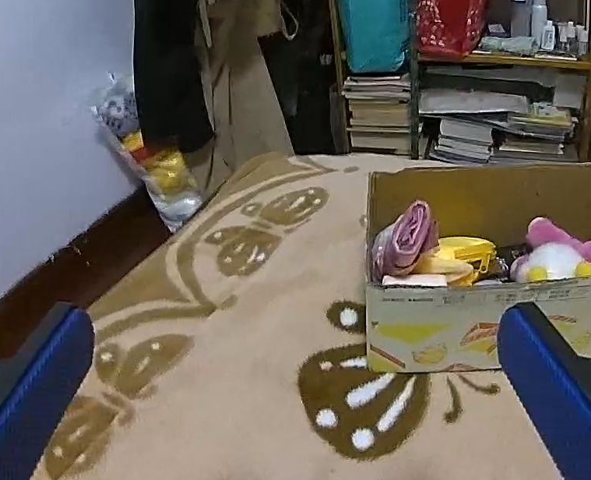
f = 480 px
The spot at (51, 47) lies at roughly 41.7 inches from the camera.
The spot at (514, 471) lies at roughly 11.8 inches from the camera.
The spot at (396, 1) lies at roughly 40.0 inches from the camera.
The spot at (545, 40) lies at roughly 40.8 inches from the camera.
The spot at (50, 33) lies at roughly 41.1 inches from the camera.
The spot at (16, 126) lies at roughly 40.8 inches from the camera.
